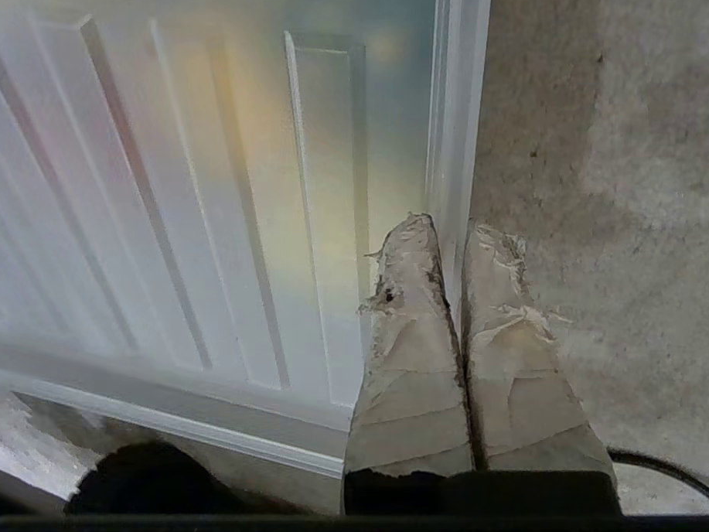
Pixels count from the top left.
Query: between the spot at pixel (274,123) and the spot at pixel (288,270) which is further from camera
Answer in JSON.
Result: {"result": "spot at pixel (288,270)"}
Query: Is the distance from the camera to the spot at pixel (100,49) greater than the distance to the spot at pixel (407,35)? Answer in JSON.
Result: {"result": true}
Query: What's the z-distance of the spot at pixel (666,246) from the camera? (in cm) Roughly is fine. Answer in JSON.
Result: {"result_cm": 18}
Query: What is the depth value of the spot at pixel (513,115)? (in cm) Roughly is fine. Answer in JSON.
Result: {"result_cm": 18}
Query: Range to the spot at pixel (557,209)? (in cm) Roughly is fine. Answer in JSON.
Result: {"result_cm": 19}
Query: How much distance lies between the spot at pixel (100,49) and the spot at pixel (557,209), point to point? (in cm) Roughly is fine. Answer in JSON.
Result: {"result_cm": 19}
